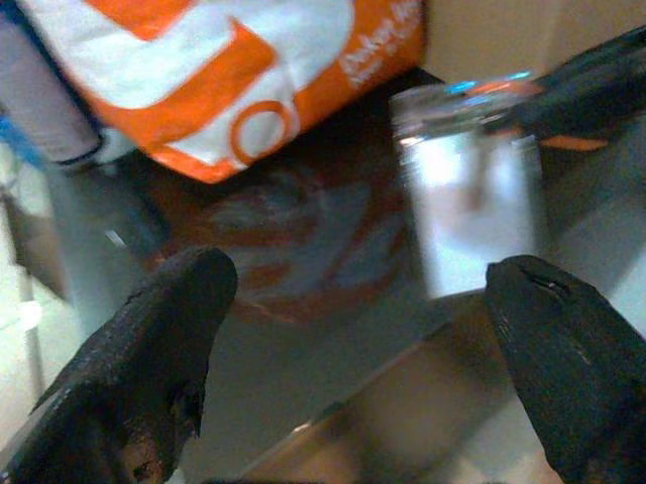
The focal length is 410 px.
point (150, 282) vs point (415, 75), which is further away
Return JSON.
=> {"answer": "point (415, 75)"}
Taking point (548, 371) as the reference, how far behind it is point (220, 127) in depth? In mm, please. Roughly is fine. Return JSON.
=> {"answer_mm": 275}
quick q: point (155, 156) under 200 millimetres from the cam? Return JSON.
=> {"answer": false}
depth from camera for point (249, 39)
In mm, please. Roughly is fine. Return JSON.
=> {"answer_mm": 312}
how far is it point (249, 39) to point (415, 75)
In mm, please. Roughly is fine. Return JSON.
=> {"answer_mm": 186}
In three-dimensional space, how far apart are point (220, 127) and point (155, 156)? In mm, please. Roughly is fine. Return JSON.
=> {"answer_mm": 76}
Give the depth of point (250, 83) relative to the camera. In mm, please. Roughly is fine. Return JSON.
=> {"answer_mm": 333}
